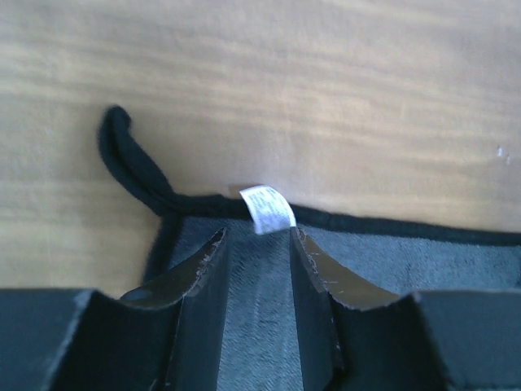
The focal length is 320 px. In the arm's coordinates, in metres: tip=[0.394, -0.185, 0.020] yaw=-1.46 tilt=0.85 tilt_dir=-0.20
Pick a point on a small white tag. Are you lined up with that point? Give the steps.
Small white tag: pixel (270, 209)
Where the gripper would land if lowered vertically: (254, 228)
Error right in the image ≈ 0.008 m
Error up in the image ≈ 0.009 m
Image right, in the arm's axes = (cos(yaw), sin(yaw)) = (cos(-1.46), sin(-1.46)) = (0.111, -0.994)
Image up, in the arm's axes = (-sin(yaw), cos(yaw)) = (0.994, 0.111)
Move = error right · image right + error up · image up = 0.008 · (0.111, -0.994) + 0.009 · (0.994, 0.111) = (0.010, -0.007) m
New position = tip + move = (0.394, -0.185) + (0.010, -0.007) = (0.404, -0.192) m
Distance to move = √(0.010² + (-0.007)²) = 0.012 m
Lined up (within 0.02 m)? 0.012 < 0.02, so yes
